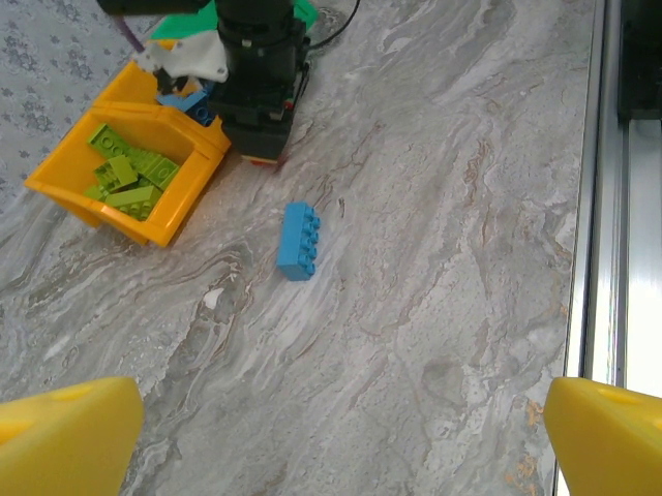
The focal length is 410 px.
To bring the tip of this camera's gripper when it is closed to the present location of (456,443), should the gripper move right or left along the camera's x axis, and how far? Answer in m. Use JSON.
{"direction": "right", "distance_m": 0.077}

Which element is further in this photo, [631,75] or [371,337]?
[631,75]

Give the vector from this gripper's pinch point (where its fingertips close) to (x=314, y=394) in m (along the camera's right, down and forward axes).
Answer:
(-0.017, 0.075, 0.213)

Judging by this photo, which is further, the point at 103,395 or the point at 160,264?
the point at 160,264

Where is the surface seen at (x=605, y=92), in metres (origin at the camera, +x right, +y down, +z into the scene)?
(0.246, -0.143, 0.366)

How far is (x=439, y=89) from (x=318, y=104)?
0.138 metres

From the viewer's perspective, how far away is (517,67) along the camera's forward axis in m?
0.408

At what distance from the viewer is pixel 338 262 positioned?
1.173 ft

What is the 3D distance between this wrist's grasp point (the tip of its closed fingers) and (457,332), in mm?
223

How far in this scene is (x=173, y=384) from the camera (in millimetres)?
347

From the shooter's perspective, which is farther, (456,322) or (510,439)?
(456,322)

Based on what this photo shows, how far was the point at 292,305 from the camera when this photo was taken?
35.1cm

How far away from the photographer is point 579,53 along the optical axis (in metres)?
0.393

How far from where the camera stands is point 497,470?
0.813 ft

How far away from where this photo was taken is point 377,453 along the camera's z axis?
0.273 meters

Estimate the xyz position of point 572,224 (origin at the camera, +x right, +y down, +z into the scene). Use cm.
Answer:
(18.2, -1.8, 31.0)

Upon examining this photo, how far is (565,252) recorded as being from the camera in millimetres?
301

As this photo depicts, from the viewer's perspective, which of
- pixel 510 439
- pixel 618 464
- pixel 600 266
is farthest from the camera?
pixel 600 266

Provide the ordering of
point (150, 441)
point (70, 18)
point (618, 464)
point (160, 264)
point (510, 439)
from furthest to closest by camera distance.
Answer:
point (70, 18), point (160, 264), point (150, 441), point (510, 439), point (618, 464)

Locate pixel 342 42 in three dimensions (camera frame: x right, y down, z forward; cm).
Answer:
(0.9, -26.6, 52.0)

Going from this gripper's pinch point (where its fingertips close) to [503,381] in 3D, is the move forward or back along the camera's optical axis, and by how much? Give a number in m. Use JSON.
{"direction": "forward", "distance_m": 0.179}

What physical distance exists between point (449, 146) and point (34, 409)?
0.373 m

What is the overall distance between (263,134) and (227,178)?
0.118m

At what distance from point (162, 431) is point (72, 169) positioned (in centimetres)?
30.7

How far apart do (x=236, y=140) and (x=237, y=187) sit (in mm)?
84

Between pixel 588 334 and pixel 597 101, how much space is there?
221 millimetres

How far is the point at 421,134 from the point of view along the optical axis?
1.320 ft
